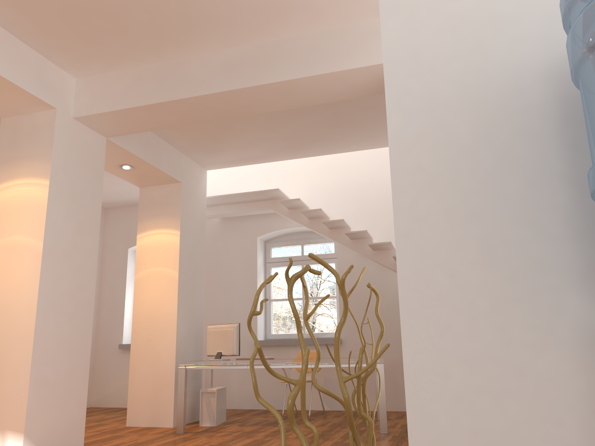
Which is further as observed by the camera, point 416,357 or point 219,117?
point 219,117

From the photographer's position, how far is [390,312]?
7423 millimetres

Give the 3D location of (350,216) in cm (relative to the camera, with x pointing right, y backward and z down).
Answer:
(81, -793, -9)

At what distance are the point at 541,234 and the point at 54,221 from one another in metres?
4.28

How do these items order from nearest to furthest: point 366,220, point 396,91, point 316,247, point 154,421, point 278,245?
point 396,91 < point 154,421 < point 366,220 < point 278,245 < point 316,247

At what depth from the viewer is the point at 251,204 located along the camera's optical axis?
7.72 meters

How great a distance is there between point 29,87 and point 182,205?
8.54 feet

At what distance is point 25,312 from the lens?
4.22 m

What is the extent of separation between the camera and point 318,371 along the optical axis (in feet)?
24.7

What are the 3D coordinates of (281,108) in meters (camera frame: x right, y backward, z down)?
(-0.15, -4.70, -1.05)

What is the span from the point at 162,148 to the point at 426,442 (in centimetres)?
576

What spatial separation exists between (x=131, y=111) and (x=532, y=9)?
410 centimetres

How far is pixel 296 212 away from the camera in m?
7.48

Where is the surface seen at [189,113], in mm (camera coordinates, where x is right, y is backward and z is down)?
(-1003, -4771, -1014)

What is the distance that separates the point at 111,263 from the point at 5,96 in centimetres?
503

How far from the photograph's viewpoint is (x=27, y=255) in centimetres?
435

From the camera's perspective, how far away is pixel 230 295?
8.22 m

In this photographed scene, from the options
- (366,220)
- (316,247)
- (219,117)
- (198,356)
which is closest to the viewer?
(219,117)

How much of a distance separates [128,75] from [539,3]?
419 cm

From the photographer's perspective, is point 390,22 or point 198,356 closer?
point 390,22

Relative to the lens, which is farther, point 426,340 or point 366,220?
point 366,220

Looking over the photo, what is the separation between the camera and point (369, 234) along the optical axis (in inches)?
268

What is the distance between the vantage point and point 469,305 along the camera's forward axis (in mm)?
1110
